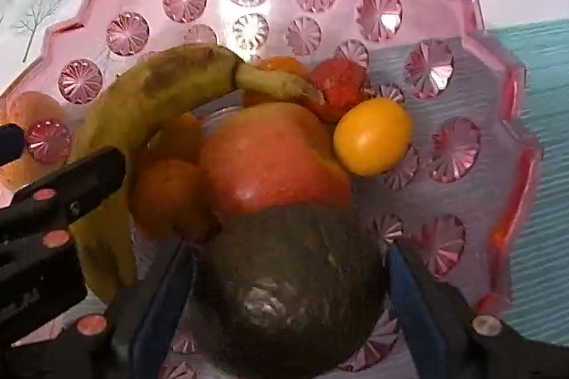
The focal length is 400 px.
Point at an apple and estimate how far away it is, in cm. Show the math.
Position in the image: (270, 154)
Edge pixels: (199, 163), (333, 152)
Apparent size = √((333 - 199)² + (163 - 152)²) = 134 px
Real size ≈ 5.8 cm
Distance from the camera = focal length · real size / apparent size = 400 · 5.8 / 134 = 17.3 cm
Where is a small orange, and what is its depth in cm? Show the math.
Position in the image: (372, 136)
Edge pixels: (348, 111), (398, 161)
Apparent size = √((398 - 348)² + (161 - 111)²) = 71 px
Real size ≈ 3.1 cm
Distance from the camera = focal length · real size / apparent size = 400 · 3.1 / 71 = 17.5 cm
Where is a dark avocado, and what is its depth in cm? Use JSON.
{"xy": [288, 297], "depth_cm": 9.9}
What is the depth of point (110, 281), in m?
0.157
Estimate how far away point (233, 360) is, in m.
0.101
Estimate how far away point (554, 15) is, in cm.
23.0
